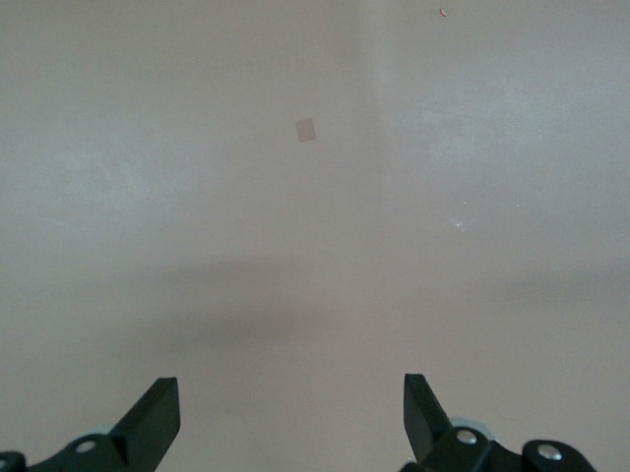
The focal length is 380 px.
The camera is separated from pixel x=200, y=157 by 21.0 inches.
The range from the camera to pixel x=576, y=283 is 20.6 inches.
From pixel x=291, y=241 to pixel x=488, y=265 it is 10.9 inches.
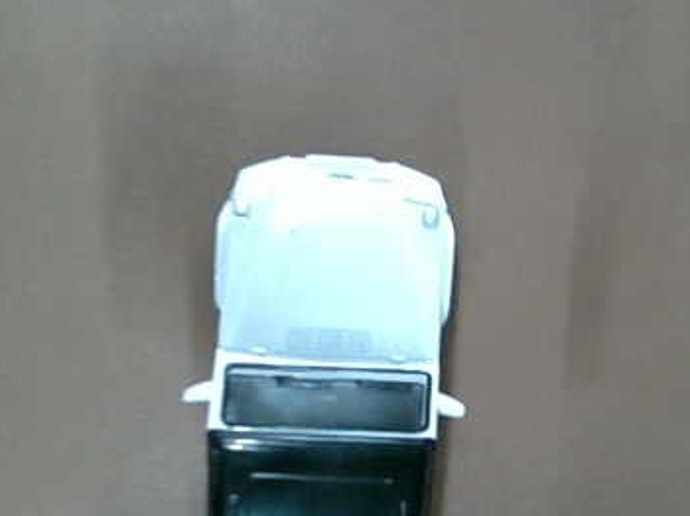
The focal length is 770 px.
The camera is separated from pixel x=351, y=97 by 7.3 inches.
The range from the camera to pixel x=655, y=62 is 7.2 inches.
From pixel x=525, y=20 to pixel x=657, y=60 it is 1.3 inches.
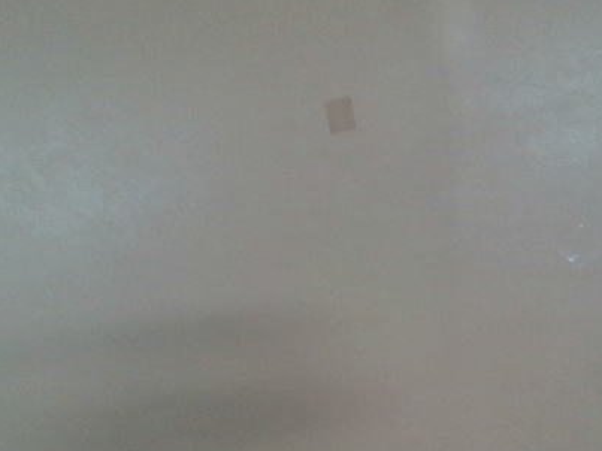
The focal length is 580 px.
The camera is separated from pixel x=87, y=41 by 22.2 inches.
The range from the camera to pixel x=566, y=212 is 19.7 inches.
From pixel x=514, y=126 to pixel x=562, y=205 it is 3.2 inches.
